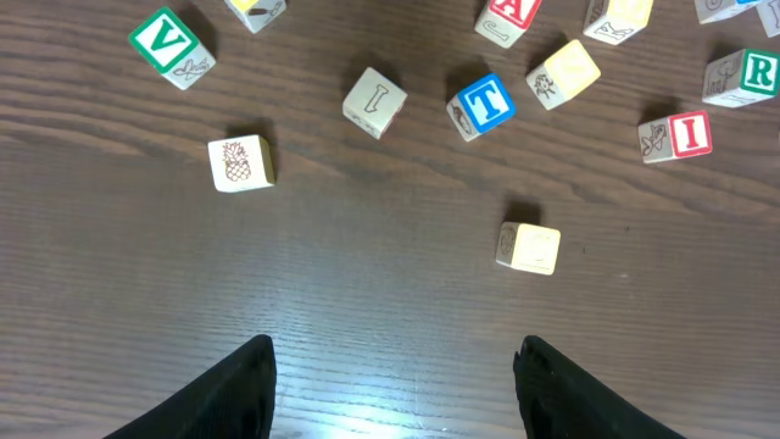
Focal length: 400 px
Operator: Which is nearer to bumping into the top border of the picture: the plain wooden cube at (527, 251) or the plain block at (374, 99)?
Robot: the plain block
Operator: To guide a person at the camera from the plain wooden cube at (527, 251) to the plain block at (374, 99), do I say go left or right?
Robot: left
Operator: A pointer held at the plain block at (374, 99) should indicate the plain wooden cube at (527, 251). Which way in the image does it aim horizontally, right or left?
Robot: right
